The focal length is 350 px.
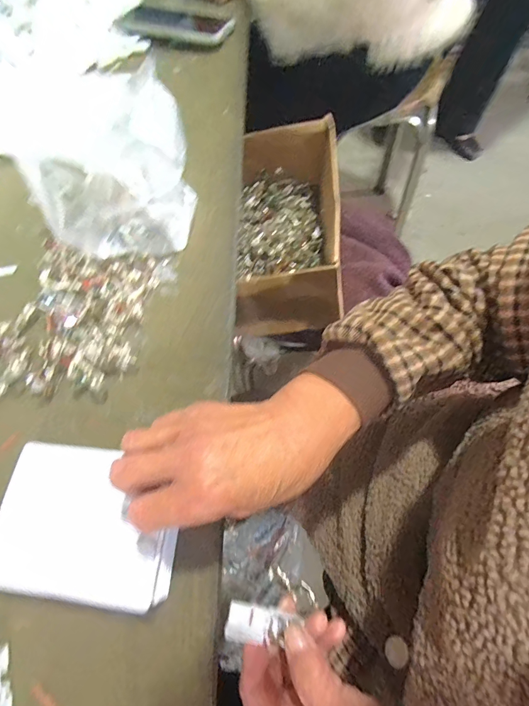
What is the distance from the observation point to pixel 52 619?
24.3 centimetres

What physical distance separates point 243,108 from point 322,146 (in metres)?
0.140

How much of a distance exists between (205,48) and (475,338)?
0.567 meters

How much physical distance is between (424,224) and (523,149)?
24.85 inches

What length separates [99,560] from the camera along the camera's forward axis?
0.228m

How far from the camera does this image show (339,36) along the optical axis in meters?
0.602

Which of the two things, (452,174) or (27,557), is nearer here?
(27,557)

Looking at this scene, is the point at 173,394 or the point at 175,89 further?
the point at 175,89

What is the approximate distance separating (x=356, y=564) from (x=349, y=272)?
40.0cm

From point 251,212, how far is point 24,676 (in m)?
0.576

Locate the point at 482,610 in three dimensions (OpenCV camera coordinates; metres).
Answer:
(0.102, 0.121, 0.165)

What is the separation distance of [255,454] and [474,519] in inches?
5.11

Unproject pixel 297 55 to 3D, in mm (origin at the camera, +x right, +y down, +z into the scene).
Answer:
(58, -534, 656)

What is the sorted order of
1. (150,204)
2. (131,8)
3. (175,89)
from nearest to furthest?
(150,204), (175,89), (131,8)

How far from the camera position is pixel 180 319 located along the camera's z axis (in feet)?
1.138

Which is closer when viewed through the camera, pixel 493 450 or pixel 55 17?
pixel 493 450

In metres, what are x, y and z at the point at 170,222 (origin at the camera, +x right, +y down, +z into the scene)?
(-0.095, -0.131, 0.359)

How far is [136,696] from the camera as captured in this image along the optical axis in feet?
0.730

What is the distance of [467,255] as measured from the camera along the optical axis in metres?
0.307

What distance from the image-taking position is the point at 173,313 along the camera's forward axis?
0.350m

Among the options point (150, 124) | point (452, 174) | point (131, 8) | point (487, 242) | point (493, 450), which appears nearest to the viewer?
point (493, 450)

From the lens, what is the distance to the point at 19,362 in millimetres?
322

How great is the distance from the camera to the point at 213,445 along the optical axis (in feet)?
0.667
